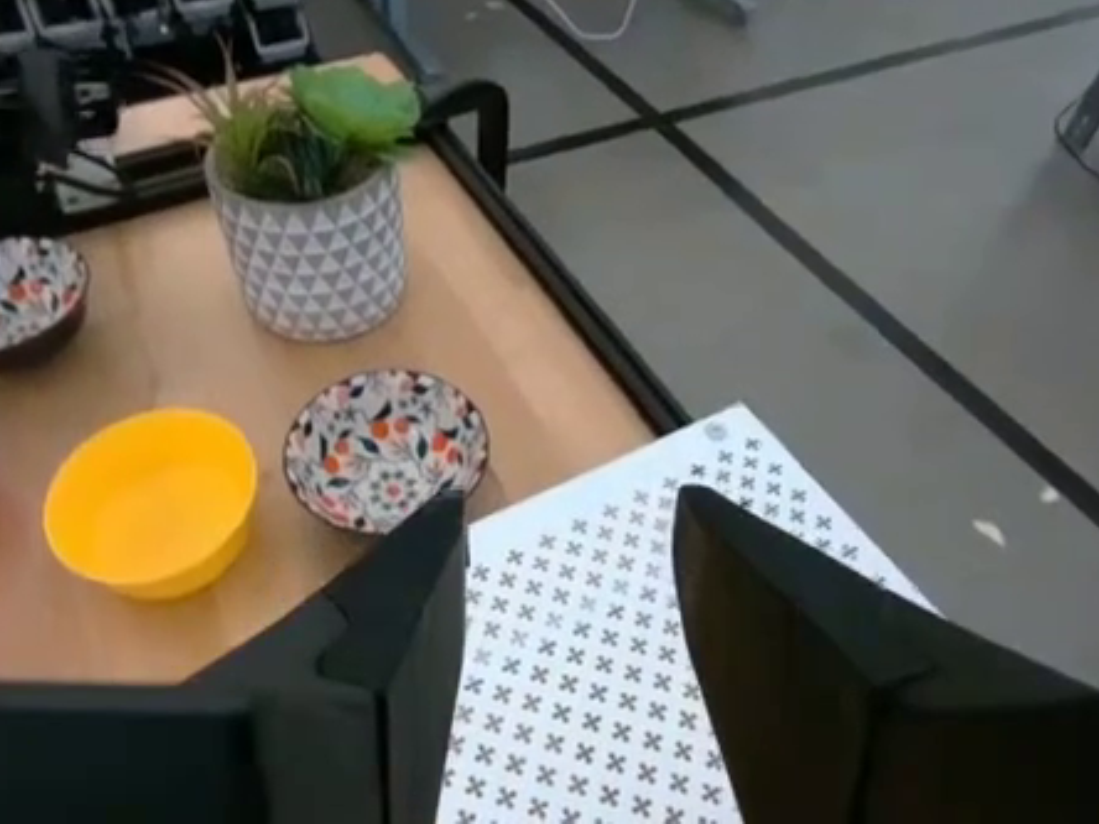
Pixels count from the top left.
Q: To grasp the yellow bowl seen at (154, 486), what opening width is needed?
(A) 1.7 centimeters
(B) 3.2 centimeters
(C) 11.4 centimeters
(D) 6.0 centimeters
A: C
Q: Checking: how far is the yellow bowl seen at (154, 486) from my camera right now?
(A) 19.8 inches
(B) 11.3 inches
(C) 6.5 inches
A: A
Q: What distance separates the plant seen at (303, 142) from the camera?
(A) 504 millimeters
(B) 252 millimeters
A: A
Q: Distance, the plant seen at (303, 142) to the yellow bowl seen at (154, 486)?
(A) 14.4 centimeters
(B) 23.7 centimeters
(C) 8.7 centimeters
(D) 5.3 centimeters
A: B
